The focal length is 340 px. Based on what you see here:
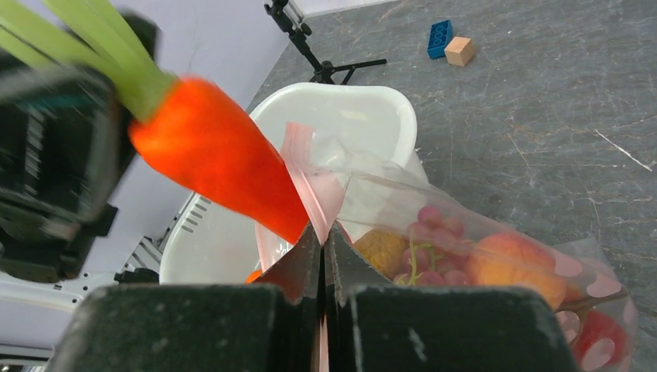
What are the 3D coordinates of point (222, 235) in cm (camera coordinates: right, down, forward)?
(-15.7, 7.4, 50.4)

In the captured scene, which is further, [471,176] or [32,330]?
[32,330]

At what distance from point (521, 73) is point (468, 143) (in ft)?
0.41

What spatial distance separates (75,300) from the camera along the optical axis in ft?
1.49

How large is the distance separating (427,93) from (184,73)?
573 mm

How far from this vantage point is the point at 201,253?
481mm

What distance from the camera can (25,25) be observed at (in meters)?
0.10

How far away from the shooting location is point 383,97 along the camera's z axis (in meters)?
0.37

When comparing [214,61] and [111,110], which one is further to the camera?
[214,61]

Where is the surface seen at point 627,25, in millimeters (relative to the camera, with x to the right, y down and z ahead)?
(373, -200, 412)

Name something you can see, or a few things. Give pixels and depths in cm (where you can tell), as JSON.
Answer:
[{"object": "carrot", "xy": [217, 159], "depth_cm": 12.6}, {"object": "orange fruit", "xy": [507, 263]}, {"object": "yellow fruit", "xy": [385, 249]}]

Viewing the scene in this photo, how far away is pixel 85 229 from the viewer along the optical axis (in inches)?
10.61

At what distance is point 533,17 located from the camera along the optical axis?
497 mm

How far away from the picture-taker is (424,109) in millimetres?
524

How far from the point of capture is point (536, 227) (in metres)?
0.36

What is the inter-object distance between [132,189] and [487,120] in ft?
2.44

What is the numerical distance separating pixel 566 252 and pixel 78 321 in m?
0.41

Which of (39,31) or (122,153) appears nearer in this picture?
(39,31)
